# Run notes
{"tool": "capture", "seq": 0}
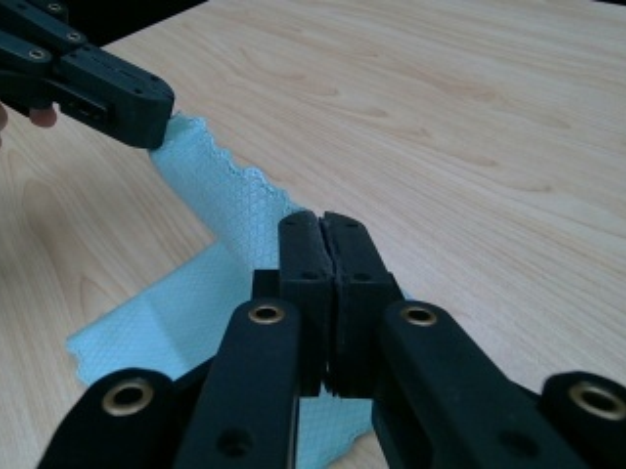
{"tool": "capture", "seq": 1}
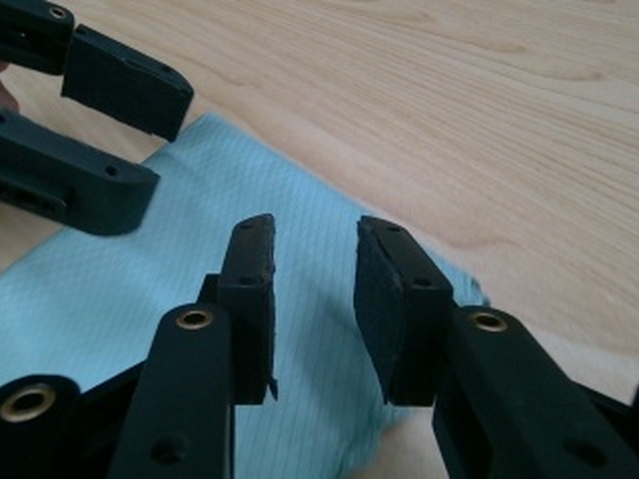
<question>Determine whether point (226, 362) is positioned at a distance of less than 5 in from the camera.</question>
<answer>Yes</answer>
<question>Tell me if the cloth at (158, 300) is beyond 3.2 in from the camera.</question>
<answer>Yes</answer>
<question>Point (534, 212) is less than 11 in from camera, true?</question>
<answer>Yes</answer>
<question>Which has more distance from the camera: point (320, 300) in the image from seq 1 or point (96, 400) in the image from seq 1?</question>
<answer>point (320, 300) in the image from seq 1</answer>
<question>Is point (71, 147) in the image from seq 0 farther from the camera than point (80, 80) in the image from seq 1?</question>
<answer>Yes</answer>
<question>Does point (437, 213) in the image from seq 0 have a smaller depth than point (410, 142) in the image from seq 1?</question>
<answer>No</answer>
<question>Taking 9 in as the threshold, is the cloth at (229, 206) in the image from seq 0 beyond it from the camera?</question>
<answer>No</answer>
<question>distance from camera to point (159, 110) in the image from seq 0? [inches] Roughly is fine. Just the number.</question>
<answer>6</answer>
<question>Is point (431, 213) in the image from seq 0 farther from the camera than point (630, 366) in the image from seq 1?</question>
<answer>Yes</answer>
